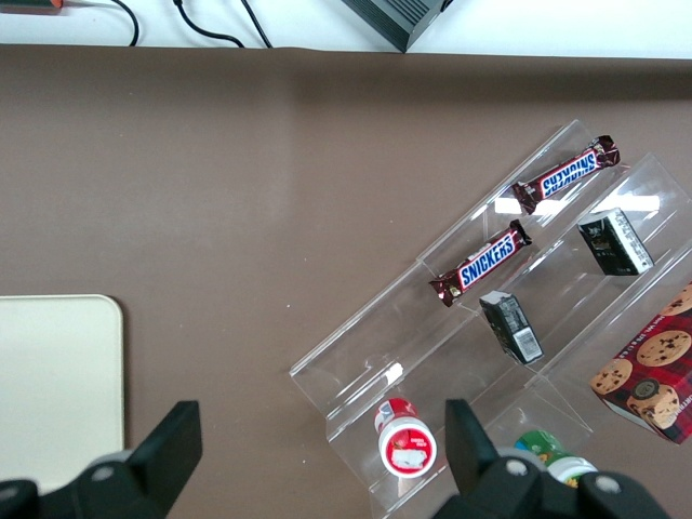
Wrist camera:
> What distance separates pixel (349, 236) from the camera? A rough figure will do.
60 cm
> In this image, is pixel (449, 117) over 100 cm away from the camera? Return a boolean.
False
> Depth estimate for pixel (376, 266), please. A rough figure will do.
60 cm
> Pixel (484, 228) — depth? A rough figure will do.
60 cm
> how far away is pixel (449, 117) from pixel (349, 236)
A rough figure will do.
22 cm
